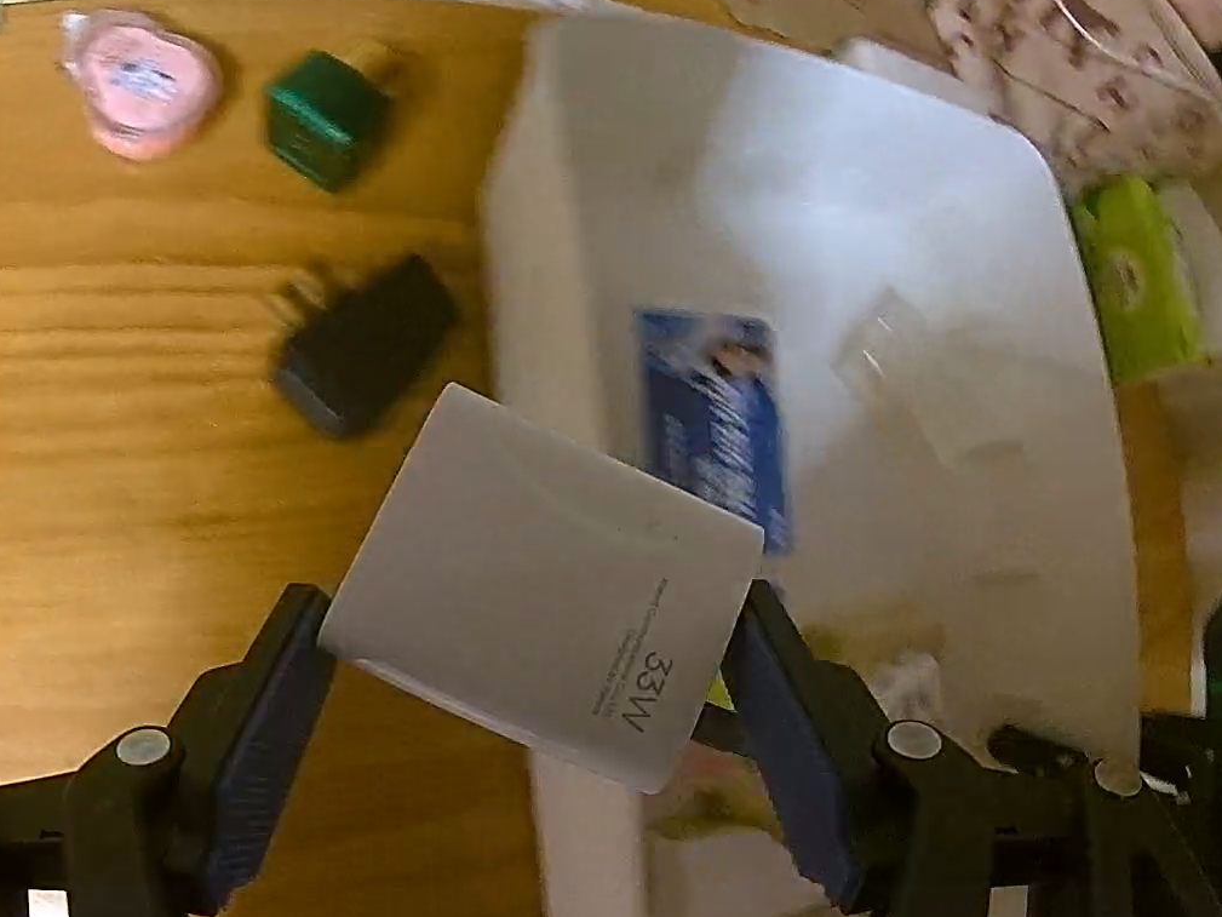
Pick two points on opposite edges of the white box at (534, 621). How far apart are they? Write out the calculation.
Actual size ≈ 4.2 cm
Edge pixels: (484, 727), (611, 458)
Size in pixels = sqrt((611 - 484)^2 + (727 - 458)^2) = 297 px
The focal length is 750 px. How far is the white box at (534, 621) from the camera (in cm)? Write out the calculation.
Depth = focal length * actual size / size in pixels = 750 * 4.2 / 297 = 10.6 cm
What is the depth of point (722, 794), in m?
0.224
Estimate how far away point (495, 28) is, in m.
0.282
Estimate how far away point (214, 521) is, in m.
0.209
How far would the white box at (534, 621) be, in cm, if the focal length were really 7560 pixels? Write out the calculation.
Depth = focal length * actual size / size in pixels = 7560 * 4.2 / 297 = 106.9 cm
